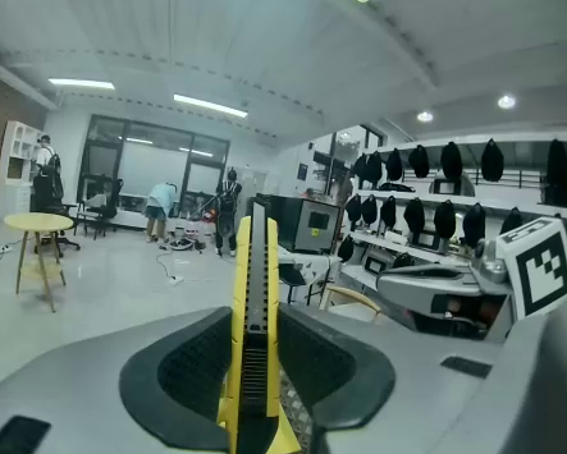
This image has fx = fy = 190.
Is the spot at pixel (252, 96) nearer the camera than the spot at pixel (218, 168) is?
yes
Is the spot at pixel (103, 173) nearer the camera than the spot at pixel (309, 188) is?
yes
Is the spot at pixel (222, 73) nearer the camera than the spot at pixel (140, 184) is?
yes
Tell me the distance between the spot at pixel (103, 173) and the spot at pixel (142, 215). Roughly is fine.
approximately 5 ft
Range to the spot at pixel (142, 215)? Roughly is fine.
approximately 12 ft
